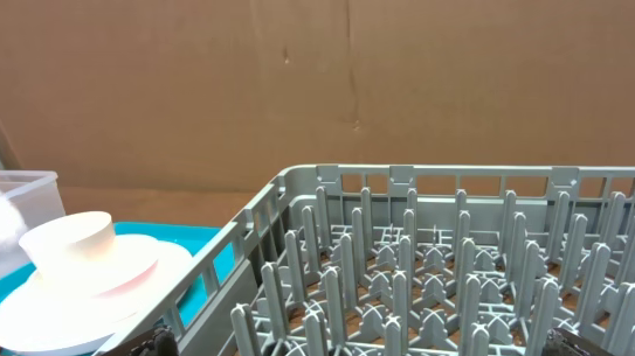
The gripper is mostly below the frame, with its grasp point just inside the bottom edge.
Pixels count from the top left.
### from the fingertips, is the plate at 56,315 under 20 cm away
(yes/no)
No.

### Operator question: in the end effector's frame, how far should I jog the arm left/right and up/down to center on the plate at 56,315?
28.7 cm to the left / 16.9 cm down.

